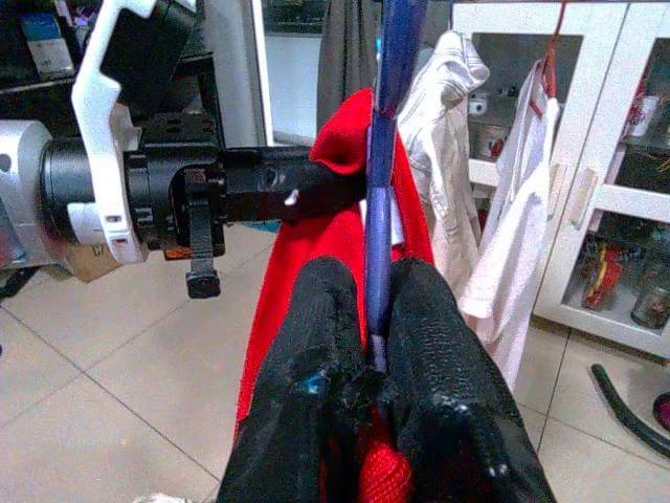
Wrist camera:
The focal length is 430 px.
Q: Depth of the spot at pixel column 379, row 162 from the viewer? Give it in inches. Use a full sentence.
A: The distance between the lens and the spot at pixel column 379, row 162 is 3.4 inches.
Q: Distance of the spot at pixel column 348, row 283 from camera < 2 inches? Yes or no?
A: no
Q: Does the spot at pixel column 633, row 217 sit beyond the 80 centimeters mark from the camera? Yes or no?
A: yes
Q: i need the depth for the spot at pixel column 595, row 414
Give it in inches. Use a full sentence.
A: The distance between the lens and the spot at pixel column 595, row 414 is 35.9 inches.
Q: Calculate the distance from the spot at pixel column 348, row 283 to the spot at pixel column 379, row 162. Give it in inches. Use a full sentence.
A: Taking depth into account, the spot at pixel column 348, row 283 and the spot at pixel column 379, row 162 are 1.0 inches apart.
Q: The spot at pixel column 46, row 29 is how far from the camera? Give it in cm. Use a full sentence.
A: The spot at pixel column 46, row 29 is at a depth of 106.0 centimeters.
